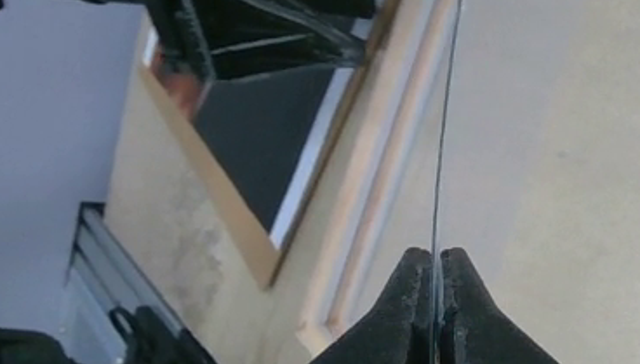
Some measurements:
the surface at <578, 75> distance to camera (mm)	307
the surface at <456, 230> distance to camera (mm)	363
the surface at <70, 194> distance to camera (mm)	804
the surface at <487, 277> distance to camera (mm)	343
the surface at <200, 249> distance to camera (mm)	598
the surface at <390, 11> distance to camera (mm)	414
